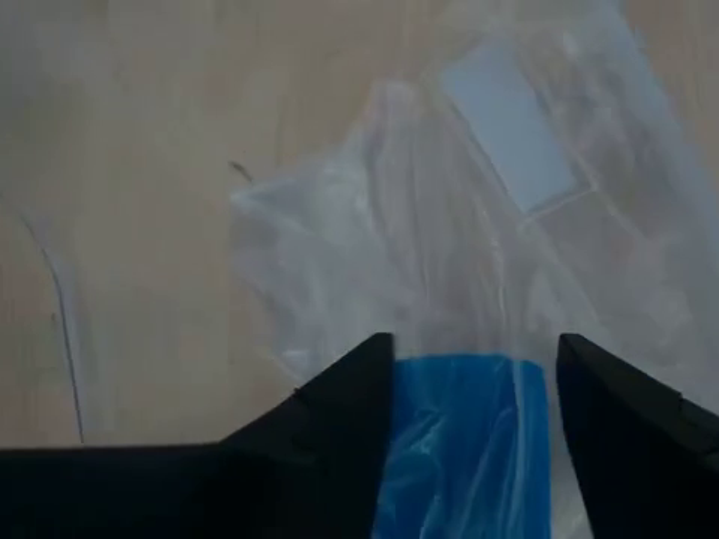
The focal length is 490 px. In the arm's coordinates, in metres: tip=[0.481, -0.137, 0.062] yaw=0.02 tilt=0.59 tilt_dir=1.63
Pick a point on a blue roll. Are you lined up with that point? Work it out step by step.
Blue roll: at (465, 436)
Going straight down, the gripper lands at: (460, 363)
Gap right in the image ≈ 0.002 m
Gap up in the image ≈ -0.022 m
Image right, in the arm's axes = (cos(yaw), sin(yaw)) = (cos(0.02), sin(0.02)) = (1.000, 0.020)
Image up, in the arm's axes = (-sin(yaw), cos(yaw)) = (-0.020, 1.000)
Move = gap right × image right + gap up × image up = 0.002 × (1.000, 0.020) + (-0.022) × (-0.020, 1.000) = (0.002, -0.022) m
Goal = tip + move = (0.481, -0.137) + (0.002, -0.022) = (0.483, -0.159) m
Distance to move = √(0.002² + (-0.022)²) = 0.022 m
Lined up (within 0.02 m)? 0.022 ≥ 0.02, so no
